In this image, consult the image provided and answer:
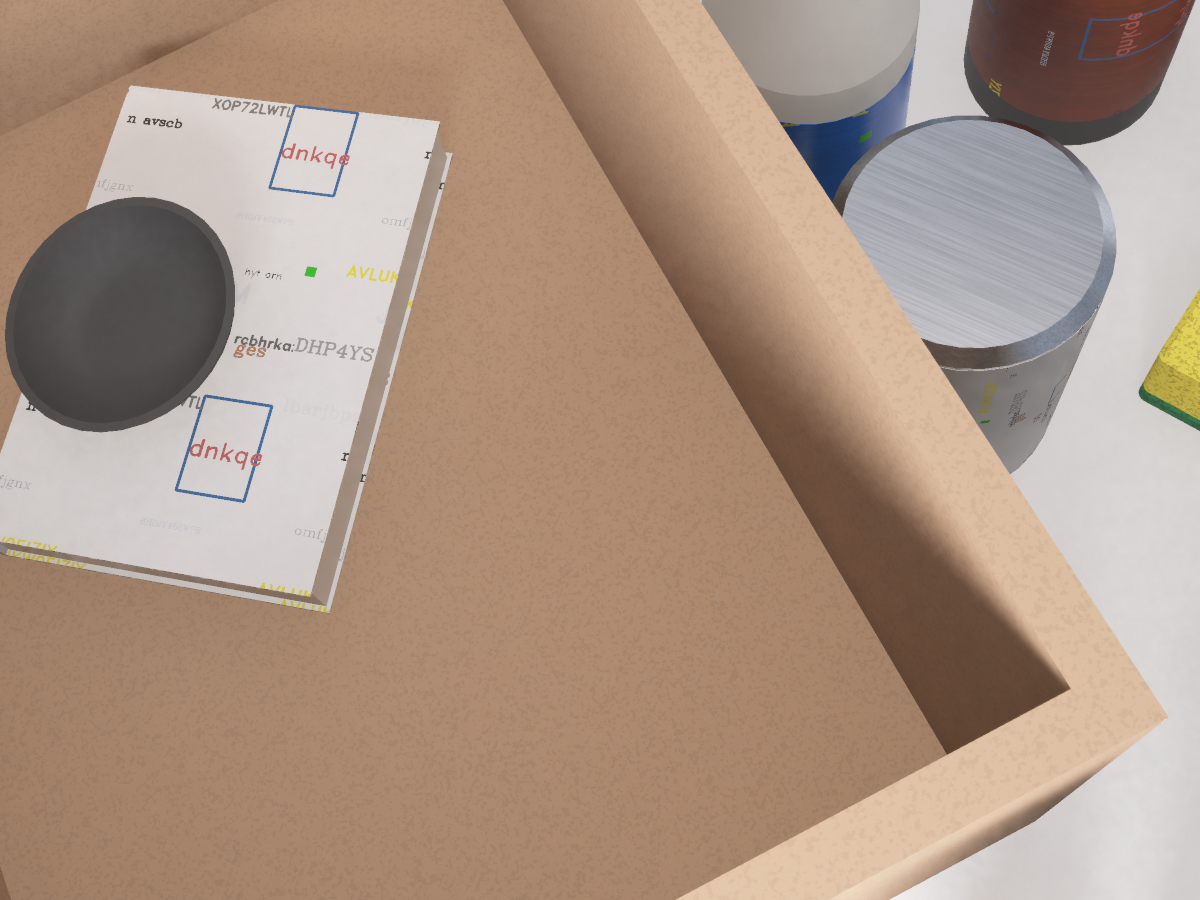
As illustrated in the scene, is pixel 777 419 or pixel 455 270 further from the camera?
pixel 455 270

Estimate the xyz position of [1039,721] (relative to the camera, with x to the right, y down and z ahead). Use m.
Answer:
(0.083, 0.051, 0.287)

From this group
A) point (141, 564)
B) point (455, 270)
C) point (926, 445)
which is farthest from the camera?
point (455, 270)

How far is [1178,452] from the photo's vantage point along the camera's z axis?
47.6cm

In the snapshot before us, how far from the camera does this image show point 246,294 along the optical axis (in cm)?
50.7

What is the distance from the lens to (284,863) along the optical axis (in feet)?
1.516

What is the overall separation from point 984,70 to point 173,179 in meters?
0.280

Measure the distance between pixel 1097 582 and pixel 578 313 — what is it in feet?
0.619

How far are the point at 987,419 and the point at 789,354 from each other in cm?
6.7

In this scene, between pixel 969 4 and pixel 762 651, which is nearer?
pixel 762 651

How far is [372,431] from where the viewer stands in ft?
1.661

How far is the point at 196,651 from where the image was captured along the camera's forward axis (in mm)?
489

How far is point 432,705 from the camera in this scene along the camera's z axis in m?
0.474

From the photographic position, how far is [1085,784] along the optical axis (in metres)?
0.445

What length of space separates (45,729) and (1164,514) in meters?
0.360

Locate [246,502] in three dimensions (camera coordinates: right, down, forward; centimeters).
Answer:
(-11.2, 1.7, 48.1)

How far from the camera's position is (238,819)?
46.9cm
